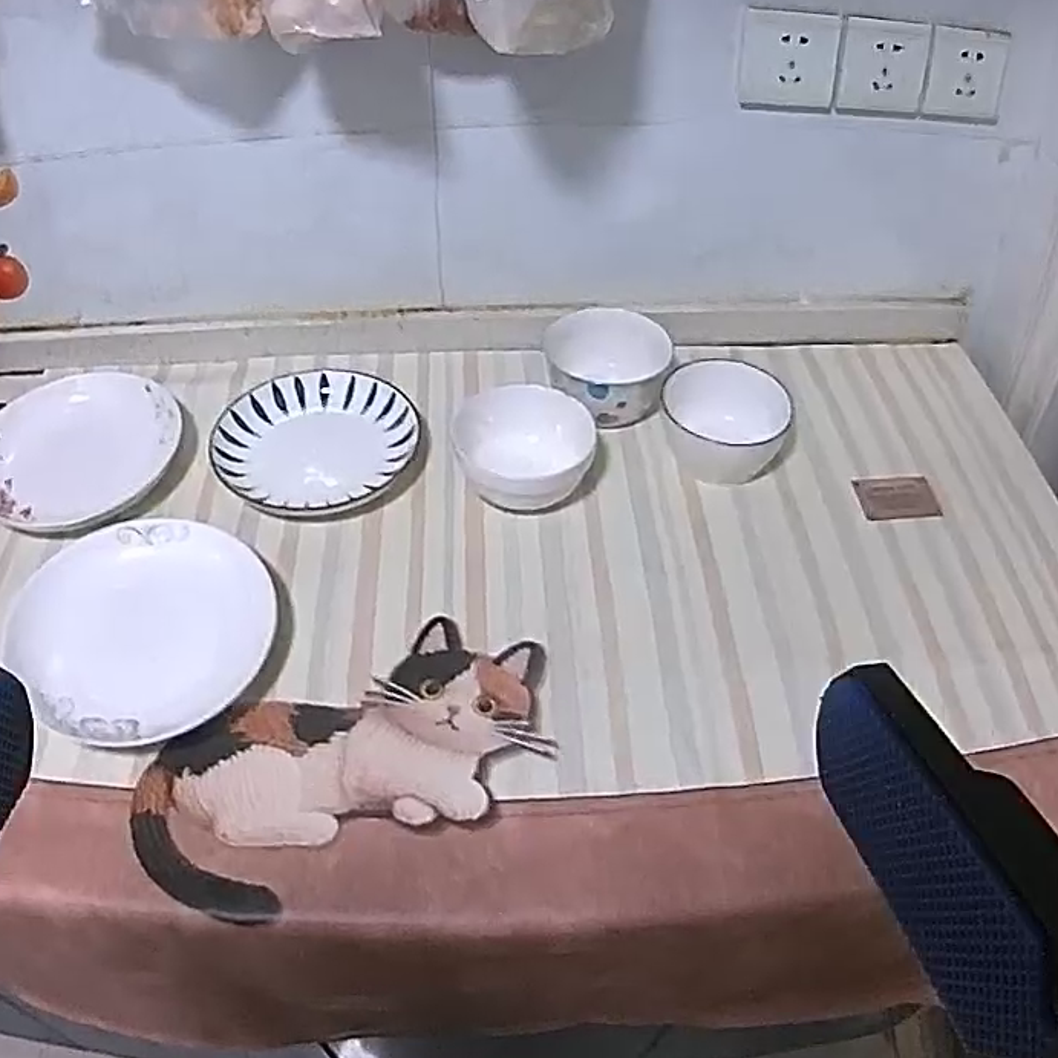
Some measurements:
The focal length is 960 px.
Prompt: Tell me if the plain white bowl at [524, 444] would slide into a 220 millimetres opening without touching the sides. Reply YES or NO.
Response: YES

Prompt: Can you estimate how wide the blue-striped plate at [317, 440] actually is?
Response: ~197 millimetres

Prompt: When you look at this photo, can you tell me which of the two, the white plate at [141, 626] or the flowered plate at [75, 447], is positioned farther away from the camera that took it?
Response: The flowered plate

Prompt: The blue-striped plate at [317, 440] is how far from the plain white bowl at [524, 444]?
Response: ~191 millimetres

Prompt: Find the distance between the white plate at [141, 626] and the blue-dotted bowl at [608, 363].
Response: ~475 millimetres

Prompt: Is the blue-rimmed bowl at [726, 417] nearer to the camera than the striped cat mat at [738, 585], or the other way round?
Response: The striped cat mat

